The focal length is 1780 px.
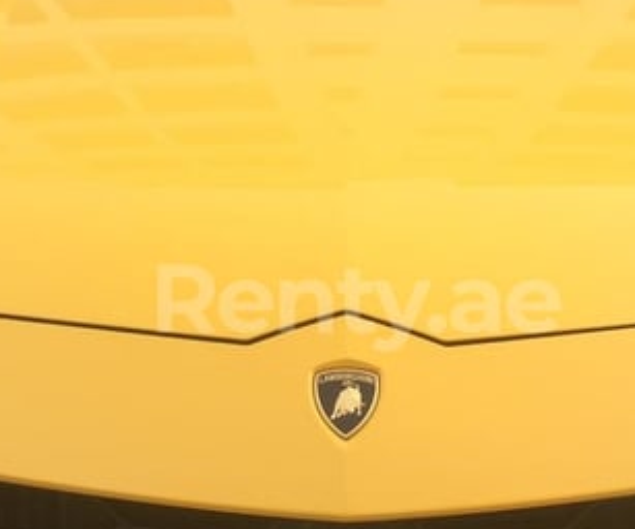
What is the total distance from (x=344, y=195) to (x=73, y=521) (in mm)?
479

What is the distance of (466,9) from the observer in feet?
8.72

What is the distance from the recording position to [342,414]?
1849 mm

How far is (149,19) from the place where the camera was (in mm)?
2629

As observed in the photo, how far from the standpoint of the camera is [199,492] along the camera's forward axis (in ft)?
5.96

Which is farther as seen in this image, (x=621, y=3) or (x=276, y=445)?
(x=621, y=3)

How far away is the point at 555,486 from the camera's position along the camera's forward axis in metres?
1.81

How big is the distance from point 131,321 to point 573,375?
47cm

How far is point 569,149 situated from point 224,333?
0.51 m

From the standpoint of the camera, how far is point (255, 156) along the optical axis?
2.12 metres

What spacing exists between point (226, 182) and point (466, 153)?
0.96 feet

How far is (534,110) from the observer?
2.25 meters

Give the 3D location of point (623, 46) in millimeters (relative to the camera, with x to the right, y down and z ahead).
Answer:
(427, -304, 2482)

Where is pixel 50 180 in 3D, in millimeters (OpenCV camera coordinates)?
(-314, -98, 2108)

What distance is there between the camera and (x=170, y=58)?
2.44m

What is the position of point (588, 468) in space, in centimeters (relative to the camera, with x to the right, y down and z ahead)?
(28, 21, 181)

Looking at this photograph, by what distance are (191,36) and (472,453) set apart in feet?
3.11

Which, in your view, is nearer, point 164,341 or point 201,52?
point 164,341

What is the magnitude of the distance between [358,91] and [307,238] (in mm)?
385

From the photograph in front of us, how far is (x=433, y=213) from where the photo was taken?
6.60ft
